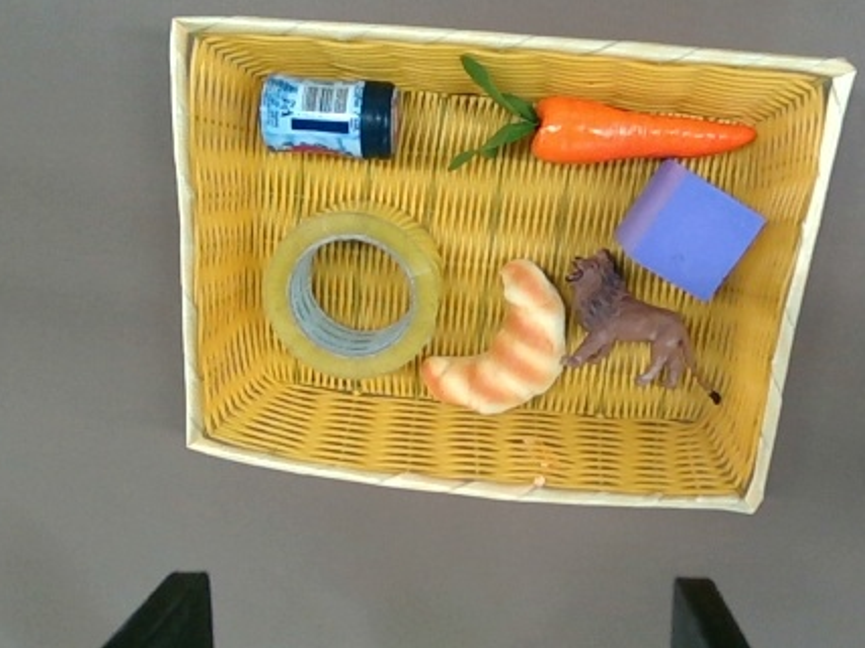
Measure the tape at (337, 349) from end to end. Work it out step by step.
Physical size ~ 11.4 cm
Edges: (262, 292), (440, 292)
Size in pixels = 440 - 262 = 178 px
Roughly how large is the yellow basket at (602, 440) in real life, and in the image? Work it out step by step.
Physical size ~ 37.8 cm
Edges: (183, 243), (803, 287)
Size in pixels = sqrt((803 - 183)**2 + (287 - 243)**2) = 622 px
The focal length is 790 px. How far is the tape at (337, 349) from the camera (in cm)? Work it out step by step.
Distance = focal length * physical size / size in pixels = 790 * 11.4 / 178 = 50.6 cm
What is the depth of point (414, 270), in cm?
49.5
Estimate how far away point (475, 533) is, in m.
0.61
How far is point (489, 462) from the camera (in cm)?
53.4
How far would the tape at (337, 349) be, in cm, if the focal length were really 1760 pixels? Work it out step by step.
Distance = focal length * physical size / size in pixels = 1760 * 11.4 / 178 = 112.7 cm
